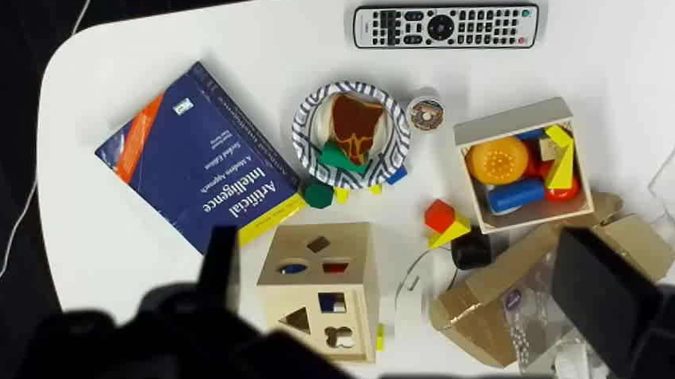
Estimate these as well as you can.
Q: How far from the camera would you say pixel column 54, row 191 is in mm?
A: approx. 883 millimetres
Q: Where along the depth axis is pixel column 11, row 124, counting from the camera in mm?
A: approx. 1739 millimetres
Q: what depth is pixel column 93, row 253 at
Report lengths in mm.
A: approx. 937 millimetres
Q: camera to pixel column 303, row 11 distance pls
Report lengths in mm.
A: approx. 711 millimetres
